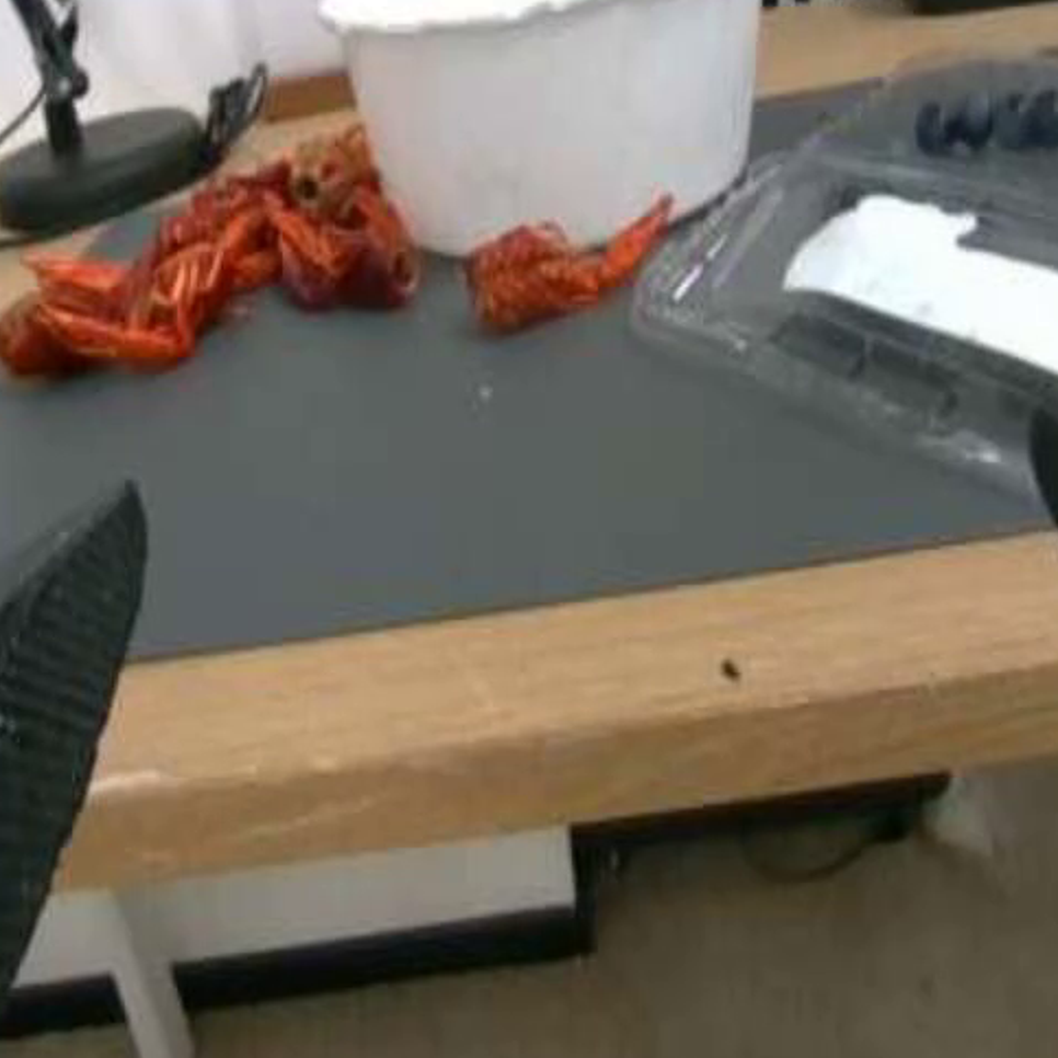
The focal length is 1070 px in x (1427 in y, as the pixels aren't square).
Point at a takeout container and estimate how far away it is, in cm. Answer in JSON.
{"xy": [555, 71], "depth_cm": 44.1}
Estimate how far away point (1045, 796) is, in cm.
122.0
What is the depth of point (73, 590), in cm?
10.0
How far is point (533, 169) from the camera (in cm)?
46.1
